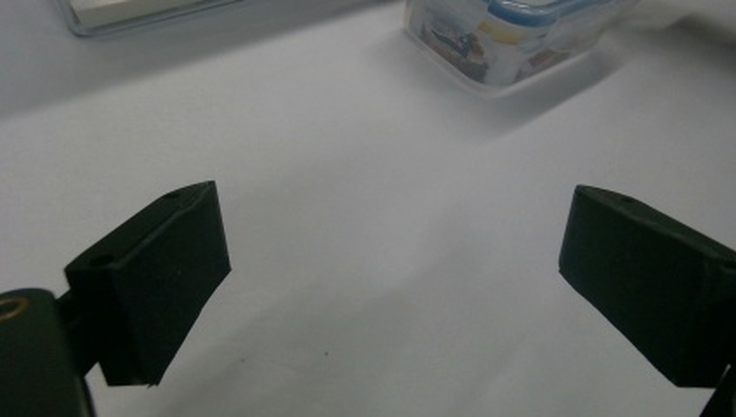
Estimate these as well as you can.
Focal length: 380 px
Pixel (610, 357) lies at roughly 13 centimetres from the camera.
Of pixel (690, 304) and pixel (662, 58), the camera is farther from pixel (662, 58).
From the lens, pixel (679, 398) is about 13 centimetres away.
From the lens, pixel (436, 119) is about 19 centimetres away.
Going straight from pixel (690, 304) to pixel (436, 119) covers 14 centimetres.
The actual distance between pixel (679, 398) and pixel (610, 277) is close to 8 centimetres.
